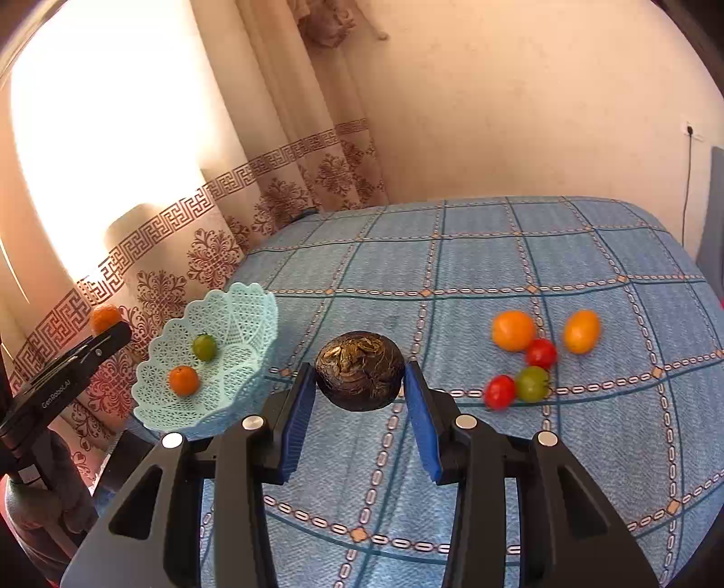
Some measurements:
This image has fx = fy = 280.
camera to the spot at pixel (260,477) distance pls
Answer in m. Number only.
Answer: 0.061
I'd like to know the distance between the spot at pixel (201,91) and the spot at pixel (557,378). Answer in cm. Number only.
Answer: 73.5
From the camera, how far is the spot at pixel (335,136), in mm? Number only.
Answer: 725
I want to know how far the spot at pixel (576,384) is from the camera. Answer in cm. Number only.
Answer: 17.7
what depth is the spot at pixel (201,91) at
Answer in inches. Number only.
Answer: 15.3
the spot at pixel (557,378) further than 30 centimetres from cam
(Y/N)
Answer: N
